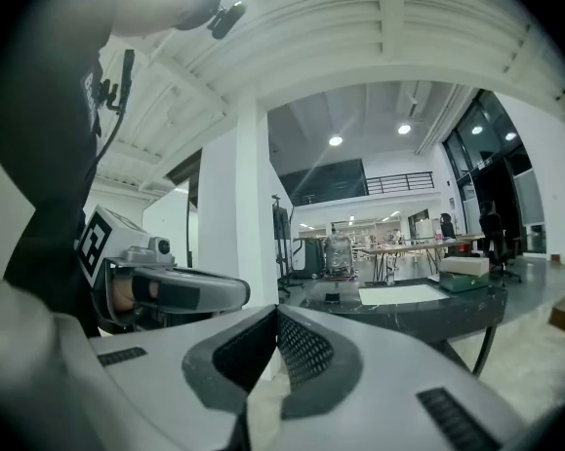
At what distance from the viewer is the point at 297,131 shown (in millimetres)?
4474

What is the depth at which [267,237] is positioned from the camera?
1.179 metres

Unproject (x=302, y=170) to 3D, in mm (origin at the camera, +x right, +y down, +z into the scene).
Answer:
(927, -2476, 6450)

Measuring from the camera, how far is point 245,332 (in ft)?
0.215

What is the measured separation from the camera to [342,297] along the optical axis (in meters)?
0.684

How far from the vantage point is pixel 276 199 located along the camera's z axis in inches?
112.67

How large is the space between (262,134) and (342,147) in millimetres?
5360

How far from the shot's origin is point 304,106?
353.7 cm

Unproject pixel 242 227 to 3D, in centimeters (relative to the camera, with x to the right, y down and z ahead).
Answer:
(-31.1, 1.4, 112.3)

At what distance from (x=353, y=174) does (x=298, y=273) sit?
16.150 feet

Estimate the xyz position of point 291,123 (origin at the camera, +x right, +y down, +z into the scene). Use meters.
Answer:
(0.282, -3.200, 4.108)

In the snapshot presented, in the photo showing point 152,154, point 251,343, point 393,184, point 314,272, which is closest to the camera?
point 251,343

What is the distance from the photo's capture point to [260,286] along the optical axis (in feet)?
3.305

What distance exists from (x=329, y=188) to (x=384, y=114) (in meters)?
3.524

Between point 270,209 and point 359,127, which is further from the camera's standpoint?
point 359,127

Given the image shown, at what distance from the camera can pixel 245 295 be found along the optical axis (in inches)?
4.92

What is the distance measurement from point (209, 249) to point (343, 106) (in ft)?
16.636

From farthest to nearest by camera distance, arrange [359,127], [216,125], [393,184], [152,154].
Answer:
[393,184]
[359,127]
[152,154]
[216,125]

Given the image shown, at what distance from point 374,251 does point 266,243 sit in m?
0.975

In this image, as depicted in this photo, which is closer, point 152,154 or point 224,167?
point 224,167

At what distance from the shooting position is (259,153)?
1.234 m

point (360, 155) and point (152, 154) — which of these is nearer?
point (152, 154)

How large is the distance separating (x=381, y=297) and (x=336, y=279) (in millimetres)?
2846
